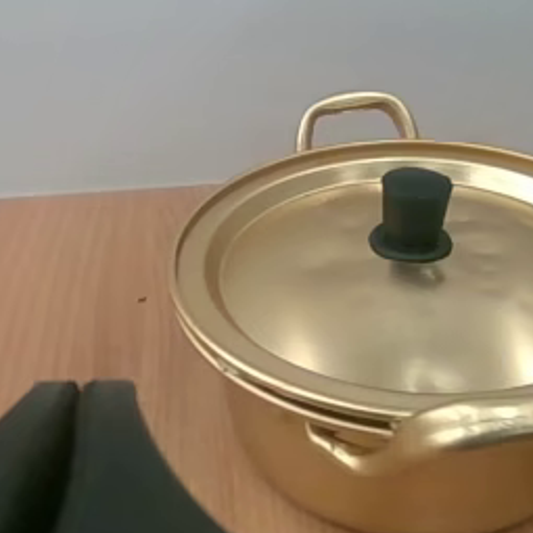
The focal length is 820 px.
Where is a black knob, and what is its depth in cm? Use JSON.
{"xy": [414, 195], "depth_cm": 26.5}
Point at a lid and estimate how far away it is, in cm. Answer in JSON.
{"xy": [379, 279], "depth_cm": 26.7}
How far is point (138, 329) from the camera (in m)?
0.385
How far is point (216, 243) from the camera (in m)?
0.305
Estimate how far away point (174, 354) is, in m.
0.365
